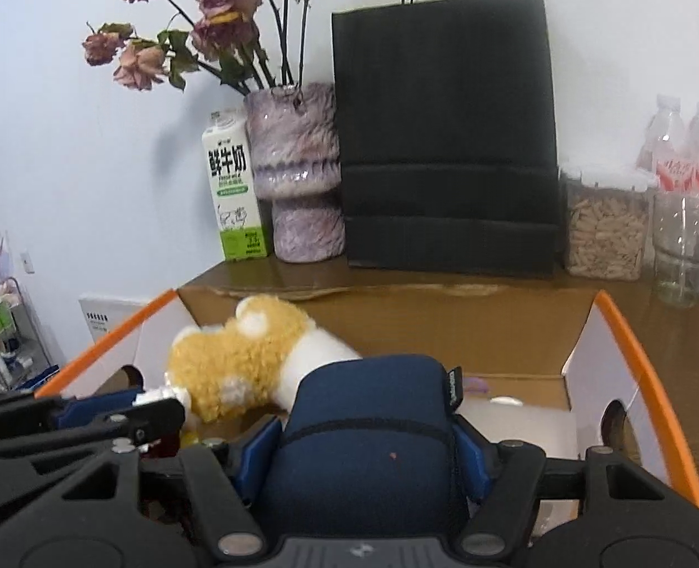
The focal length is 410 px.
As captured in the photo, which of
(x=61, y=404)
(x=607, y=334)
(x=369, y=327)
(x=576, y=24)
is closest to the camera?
(x=61, y=404)

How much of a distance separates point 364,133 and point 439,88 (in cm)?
10.4

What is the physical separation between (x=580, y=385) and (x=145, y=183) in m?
0.873

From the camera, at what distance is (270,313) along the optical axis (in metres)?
0.256

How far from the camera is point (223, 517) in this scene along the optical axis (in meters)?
0.060

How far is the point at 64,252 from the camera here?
1.060 meters

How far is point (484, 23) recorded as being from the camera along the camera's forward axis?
361 mm

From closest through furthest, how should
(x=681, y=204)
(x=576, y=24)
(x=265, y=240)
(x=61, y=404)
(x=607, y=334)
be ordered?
1. (x=61, y=404)
2. (x=607, y=334)
3. (x=681, y=204)
4. (x=576, y=24)
5. (x=265, y=240)

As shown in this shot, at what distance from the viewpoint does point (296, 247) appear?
22.41 inches

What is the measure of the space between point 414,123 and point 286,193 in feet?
0.605

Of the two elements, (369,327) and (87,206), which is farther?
(87,206)

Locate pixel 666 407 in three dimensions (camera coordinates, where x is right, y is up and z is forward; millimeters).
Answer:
(132, -48, 129)

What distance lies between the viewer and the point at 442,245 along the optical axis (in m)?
0.475

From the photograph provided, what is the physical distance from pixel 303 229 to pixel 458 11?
34.3cm

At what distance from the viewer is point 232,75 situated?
0.491 meters

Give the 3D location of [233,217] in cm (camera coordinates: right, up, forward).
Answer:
(-17.5, 10.3, 60.8)

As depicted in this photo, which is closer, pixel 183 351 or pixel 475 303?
pixel 183 351

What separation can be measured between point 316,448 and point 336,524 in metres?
0.024

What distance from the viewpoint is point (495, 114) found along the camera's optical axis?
0.397 m

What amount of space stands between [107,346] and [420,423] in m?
0.239

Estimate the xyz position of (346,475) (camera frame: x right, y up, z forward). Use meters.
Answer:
(-0.001, -0.050, 0.100)

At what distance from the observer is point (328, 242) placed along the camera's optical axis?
0.568m
